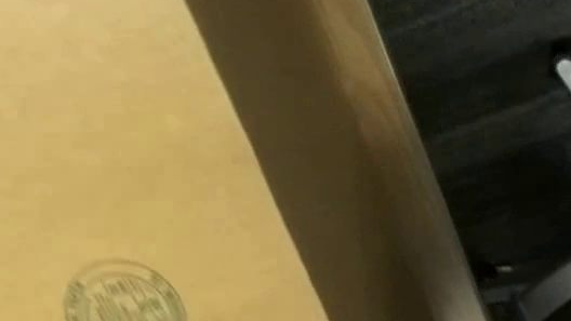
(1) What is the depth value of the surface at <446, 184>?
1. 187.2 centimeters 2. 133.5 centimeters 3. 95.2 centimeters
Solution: 2
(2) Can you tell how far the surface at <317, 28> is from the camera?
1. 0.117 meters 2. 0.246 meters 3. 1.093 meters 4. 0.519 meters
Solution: 4
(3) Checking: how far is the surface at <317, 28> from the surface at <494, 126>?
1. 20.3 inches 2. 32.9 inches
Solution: 2
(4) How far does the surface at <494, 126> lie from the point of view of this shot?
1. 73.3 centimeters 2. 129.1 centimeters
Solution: 2
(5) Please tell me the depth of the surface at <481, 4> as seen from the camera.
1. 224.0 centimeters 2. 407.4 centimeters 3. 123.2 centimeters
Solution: 3
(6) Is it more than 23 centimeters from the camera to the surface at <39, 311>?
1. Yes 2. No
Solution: 1
